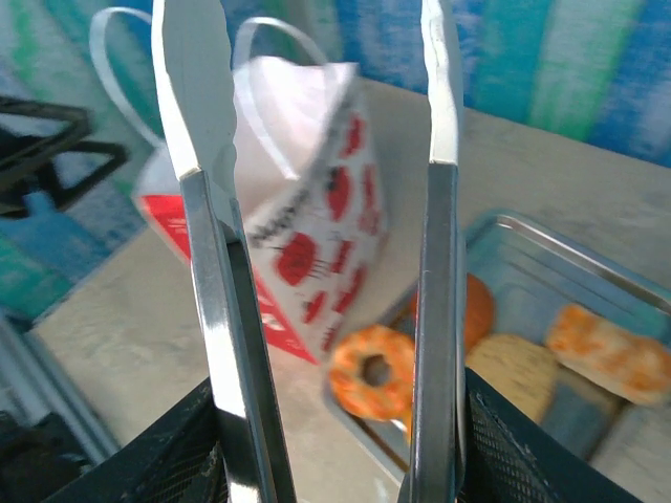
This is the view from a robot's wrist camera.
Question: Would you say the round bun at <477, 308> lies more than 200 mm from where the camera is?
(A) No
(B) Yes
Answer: B

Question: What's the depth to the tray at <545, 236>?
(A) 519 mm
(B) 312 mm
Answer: A

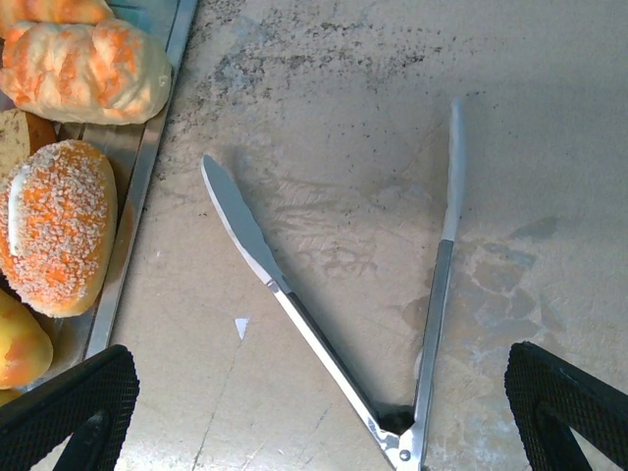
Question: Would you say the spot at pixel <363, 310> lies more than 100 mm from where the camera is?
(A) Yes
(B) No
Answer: A

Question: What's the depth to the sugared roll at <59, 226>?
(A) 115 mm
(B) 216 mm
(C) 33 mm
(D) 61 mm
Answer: B

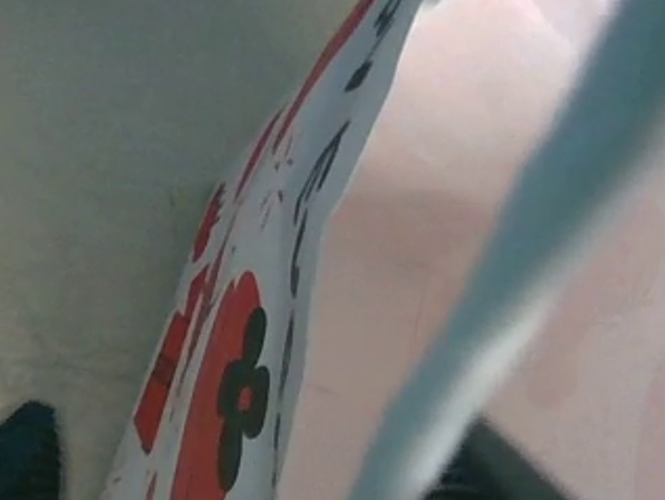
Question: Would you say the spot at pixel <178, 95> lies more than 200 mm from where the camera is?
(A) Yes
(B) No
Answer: A

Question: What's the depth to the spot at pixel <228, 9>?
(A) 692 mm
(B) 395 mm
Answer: B

